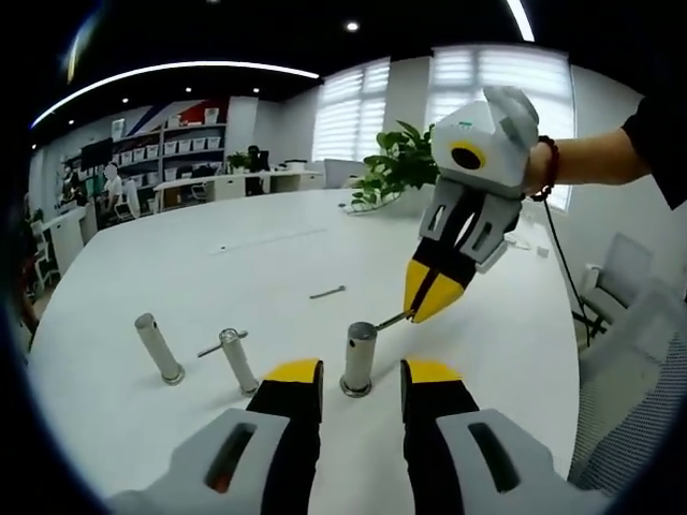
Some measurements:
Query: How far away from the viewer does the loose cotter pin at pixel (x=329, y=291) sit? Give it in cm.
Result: Around 30.1 centimeters.
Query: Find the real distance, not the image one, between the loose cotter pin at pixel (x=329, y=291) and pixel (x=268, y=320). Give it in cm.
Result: Around 9.5 centimeters.
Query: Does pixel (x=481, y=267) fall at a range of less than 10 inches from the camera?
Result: Yes.
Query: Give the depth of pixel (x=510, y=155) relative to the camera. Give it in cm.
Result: Around 11.2 centimeters.
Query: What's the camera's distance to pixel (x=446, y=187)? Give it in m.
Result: Around 0.182 meters.
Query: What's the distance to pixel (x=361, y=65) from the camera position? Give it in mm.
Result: Around 2871 millimeters.
